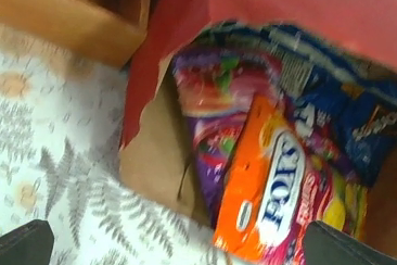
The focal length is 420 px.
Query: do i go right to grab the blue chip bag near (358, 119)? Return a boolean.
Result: true
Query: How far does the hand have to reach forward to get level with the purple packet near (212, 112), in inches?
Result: 7.0 in
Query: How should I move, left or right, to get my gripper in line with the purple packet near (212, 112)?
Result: right
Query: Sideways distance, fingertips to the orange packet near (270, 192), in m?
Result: 0.071 m right
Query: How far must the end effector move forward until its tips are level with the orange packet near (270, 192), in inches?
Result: 4.9 in
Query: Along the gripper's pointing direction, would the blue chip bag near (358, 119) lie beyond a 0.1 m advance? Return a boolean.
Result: true
